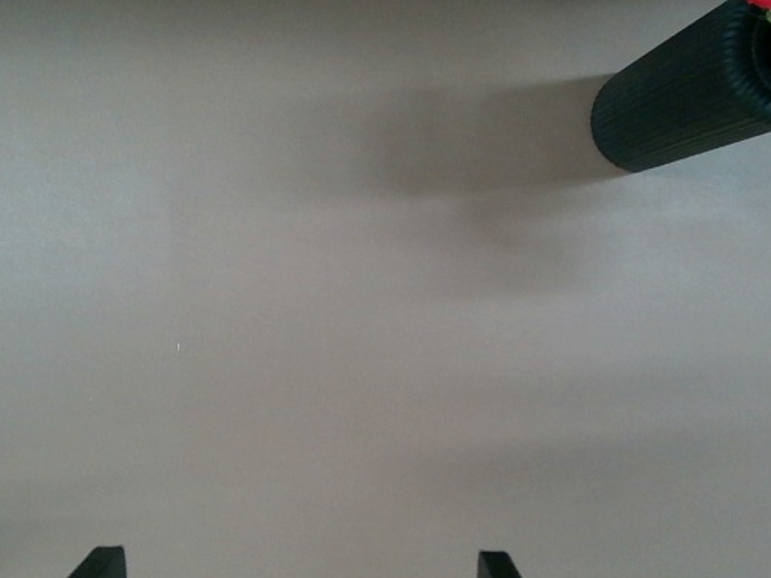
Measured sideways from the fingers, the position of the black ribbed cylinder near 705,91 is 26.5 cm to the right.
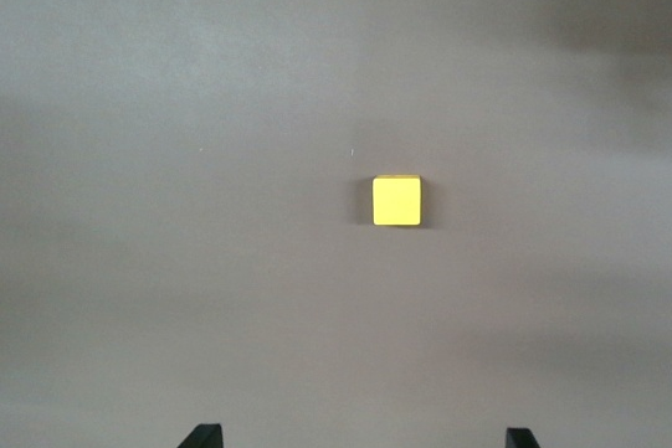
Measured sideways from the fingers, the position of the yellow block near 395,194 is 0.9 cm to the right.
